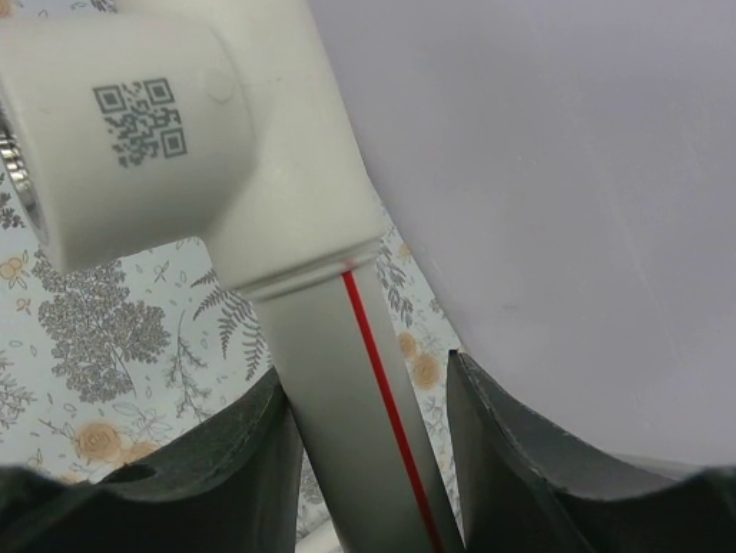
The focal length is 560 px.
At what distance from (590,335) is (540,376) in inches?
3.90

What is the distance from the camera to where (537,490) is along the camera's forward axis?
0.063 metres

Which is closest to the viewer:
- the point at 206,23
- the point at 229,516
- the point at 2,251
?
the point at 229,516

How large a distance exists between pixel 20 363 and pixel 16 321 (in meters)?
0.030

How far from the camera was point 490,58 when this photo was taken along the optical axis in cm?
44.6

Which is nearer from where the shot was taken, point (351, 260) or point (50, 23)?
point (50, 23)

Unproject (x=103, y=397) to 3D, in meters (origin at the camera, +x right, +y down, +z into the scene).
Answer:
(-0.205, 0.094, 0.435)

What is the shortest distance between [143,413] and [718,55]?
47.8 cm

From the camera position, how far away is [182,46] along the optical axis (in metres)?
0.086

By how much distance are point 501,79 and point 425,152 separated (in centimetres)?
11.6

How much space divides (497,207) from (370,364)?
1.457ft

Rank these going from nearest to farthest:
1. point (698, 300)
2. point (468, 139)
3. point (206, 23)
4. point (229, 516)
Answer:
point (229, 516) < point (206, 23) < point (698, 300) < point (468, 139)

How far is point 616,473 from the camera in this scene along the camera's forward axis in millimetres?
71

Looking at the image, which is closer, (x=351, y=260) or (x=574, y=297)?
(x=351, y=260)

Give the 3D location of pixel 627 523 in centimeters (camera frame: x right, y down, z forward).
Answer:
(2.1, 2.0, 4.4)

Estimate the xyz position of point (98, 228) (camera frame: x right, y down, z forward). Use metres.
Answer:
(-0.038, -0.007, 0.081)

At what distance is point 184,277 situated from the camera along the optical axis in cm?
48.2

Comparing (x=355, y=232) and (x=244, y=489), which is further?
(x=355, y=232)

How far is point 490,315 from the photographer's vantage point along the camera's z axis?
0.617m

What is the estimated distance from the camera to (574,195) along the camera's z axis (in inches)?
18.27

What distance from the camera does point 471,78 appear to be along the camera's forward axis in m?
0.468

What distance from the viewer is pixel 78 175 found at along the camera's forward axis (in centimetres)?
7.6
